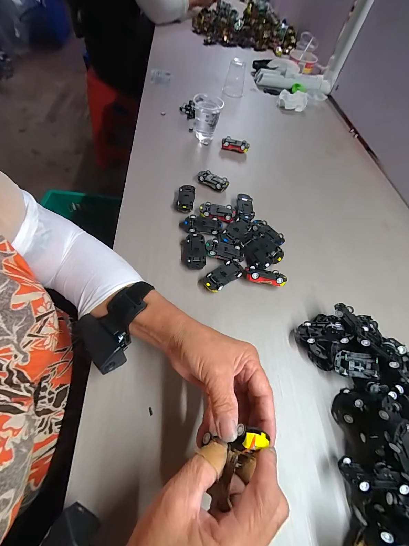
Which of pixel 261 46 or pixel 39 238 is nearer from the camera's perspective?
pixel 39 238

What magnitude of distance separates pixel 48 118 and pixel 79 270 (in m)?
1.96

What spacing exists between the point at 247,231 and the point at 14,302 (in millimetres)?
328

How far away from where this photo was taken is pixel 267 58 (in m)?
0.82

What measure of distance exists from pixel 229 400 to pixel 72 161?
6.025 feet

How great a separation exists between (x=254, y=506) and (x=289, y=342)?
0.20 m

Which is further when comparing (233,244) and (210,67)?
(210,67)

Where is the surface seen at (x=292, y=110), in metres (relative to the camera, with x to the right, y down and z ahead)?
(0.259, -0.480, 0.695)

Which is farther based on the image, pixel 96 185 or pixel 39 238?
pixel 96 185

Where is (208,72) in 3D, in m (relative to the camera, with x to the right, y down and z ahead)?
(0.013, -0.624, 0.735)

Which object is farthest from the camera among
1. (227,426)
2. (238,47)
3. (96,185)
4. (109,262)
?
(96,185)

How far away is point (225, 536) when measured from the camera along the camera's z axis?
14.8cm

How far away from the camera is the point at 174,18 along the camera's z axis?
0.89 meters

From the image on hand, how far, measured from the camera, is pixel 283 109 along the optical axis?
0.69 meters

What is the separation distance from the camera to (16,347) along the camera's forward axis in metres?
0.21

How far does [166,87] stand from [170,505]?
2.759 ft

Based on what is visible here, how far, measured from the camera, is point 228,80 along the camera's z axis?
702mm

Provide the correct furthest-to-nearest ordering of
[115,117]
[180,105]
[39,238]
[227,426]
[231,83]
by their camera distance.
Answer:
[115,117]
[231,83]
[180,105]
[39,238]
[227,426]

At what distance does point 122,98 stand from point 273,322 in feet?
4.25

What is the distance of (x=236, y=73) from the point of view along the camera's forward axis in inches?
25.75

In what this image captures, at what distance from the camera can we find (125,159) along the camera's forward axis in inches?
56.88

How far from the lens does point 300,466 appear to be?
0.855 ft

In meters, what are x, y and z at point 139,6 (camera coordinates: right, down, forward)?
(-0.240, -0.992, 0.876)
